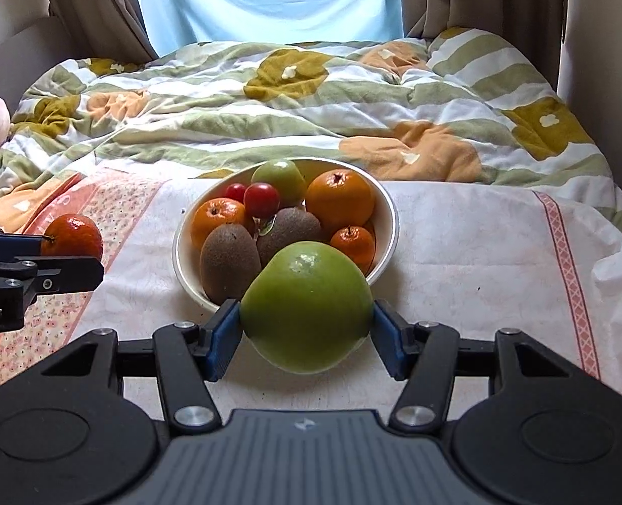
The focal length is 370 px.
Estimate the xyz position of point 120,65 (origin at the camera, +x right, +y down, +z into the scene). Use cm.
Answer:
(-85.7, -82.3, 137.6)

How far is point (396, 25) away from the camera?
1.298 meters

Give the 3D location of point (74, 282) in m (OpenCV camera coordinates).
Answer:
(-0.116, 0.017, 0.159)

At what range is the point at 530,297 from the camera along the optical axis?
284 millimetres

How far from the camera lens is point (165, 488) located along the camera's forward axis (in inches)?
1.64

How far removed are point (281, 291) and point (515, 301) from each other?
245mm

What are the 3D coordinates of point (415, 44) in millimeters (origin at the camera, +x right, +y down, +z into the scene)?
(363, -700, 1102)

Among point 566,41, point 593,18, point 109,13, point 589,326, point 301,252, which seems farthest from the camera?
point 109,13

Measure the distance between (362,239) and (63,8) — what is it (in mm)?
1849

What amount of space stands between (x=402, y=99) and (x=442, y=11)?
1.634ft

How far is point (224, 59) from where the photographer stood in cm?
112.3

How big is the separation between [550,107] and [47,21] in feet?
6.494

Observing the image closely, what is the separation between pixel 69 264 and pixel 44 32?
5.758ft

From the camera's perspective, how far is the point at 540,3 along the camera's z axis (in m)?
0.921

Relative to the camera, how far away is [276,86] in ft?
3.198

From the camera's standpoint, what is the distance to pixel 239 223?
32.4cm

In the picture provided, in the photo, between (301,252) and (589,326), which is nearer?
(301,252)

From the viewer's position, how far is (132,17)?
1292 millimetres

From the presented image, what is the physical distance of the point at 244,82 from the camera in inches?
40.11

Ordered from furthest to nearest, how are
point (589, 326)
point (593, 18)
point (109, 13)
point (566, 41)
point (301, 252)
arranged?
point (109, 13), point (566, 41), point (593, 18), point (589, 326), point (301, 252)

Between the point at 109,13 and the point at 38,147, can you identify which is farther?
the point at 109,13

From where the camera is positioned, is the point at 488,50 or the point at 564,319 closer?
the point at 564,319

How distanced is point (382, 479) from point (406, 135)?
0.803m
